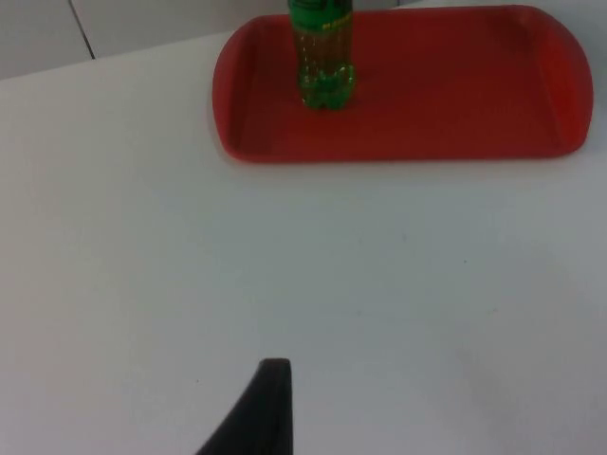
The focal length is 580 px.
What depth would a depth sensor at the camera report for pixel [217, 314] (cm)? 46.8
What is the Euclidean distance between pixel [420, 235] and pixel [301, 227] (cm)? 10.5
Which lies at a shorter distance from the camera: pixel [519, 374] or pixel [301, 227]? pixel [519, 374]
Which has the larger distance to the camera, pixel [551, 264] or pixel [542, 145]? pixel [542, 145]
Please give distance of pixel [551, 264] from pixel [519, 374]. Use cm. 10.6
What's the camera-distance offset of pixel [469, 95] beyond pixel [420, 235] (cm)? 10.9
